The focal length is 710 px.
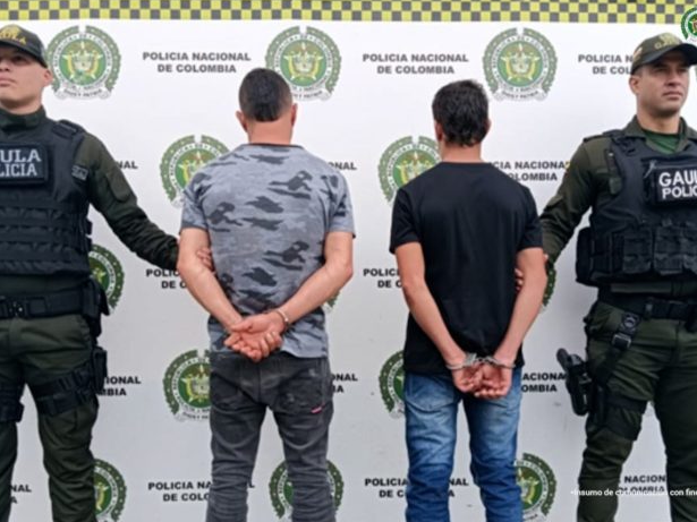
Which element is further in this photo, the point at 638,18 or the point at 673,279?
the point at 638,18

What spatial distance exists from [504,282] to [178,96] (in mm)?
1692

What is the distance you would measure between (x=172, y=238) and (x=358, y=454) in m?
1.34

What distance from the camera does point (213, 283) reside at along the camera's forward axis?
2.26m

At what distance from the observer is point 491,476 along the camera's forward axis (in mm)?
2496

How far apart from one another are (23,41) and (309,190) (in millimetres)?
1267

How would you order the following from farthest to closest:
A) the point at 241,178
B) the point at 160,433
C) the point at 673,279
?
the point at 160,433 → the point at 673,279 → the point at 241,178

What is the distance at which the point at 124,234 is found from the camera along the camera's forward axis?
275 cm

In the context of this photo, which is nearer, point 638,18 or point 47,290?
point 47,290

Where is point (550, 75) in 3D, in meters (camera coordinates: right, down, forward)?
(0.92, -0.85, 3.27)

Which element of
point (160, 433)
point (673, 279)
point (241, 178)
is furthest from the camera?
point (160, 433)

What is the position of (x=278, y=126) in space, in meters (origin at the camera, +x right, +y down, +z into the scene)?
(-0.23, -0.44, 2.34)

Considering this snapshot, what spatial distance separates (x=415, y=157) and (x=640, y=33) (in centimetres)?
118

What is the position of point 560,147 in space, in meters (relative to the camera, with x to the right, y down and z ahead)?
(0.98, -0.52, 3.30)

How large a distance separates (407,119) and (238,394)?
1545 mm

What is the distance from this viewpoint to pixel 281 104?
7.61 ft

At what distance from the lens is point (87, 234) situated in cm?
271

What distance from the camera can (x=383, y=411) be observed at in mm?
3302

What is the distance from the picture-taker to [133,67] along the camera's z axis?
10.3 ft

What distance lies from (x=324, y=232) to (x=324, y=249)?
0.06 metres

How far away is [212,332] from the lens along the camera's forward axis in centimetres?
234

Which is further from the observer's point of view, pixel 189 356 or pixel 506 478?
pixel 189 356

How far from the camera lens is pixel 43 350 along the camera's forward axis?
100 inches
